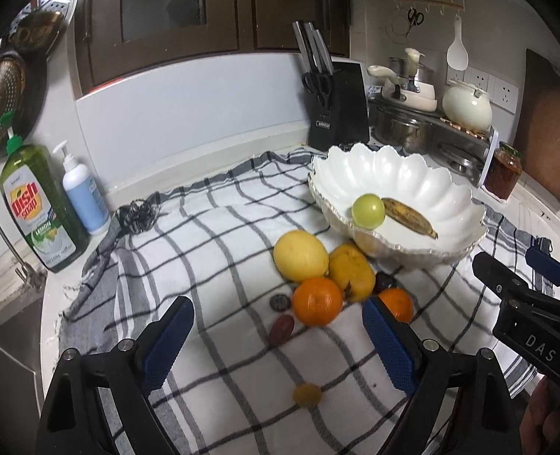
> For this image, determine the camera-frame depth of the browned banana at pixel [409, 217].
0.291 metres.
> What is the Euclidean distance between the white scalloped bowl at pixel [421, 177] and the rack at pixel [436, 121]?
0.248 metres.
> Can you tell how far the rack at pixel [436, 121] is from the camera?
0.448 metres.
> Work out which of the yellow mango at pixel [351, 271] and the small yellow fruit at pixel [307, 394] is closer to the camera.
The small yellow fruit.
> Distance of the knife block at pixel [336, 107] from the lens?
0.457 metres.
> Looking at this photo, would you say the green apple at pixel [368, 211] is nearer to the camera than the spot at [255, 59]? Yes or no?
Yes.
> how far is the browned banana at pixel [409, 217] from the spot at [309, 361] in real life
0.238 metres.
